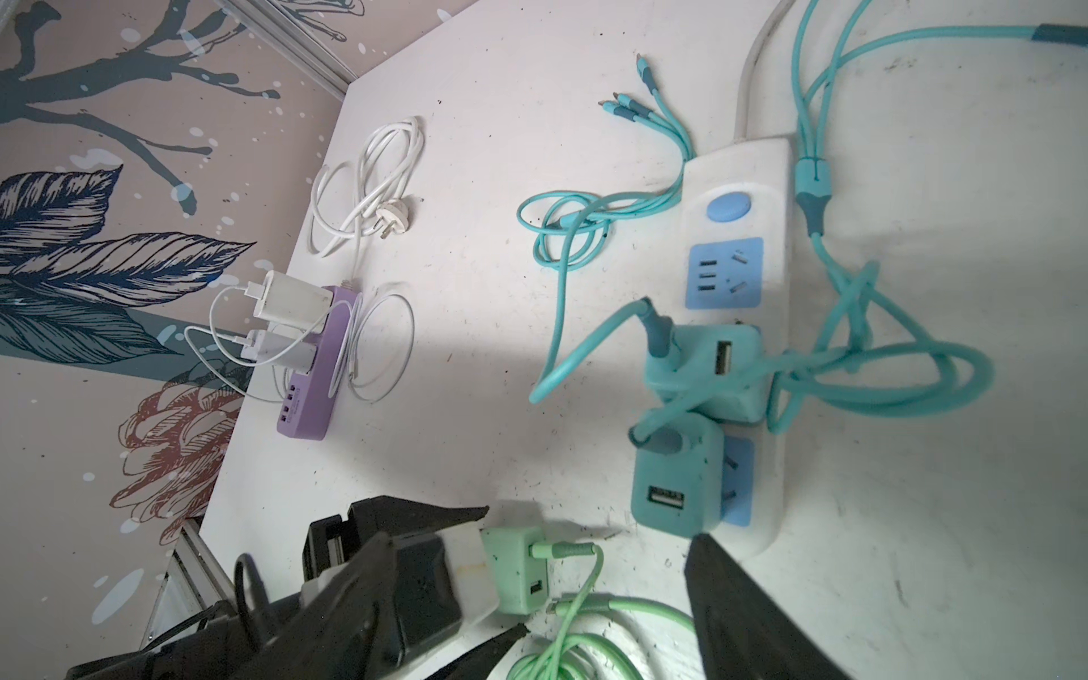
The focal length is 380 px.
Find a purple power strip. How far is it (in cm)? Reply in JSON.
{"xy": [307, 378], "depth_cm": 40.7}
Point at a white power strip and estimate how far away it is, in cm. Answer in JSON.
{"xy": [738, 171], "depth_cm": 19.7}
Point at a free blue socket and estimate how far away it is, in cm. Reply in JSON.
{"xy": [723, 273], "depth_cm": 19.0}
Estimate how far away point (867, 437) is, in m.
0.17
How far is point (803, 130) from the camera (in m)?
0.21
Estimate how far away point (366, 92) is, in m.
0.61
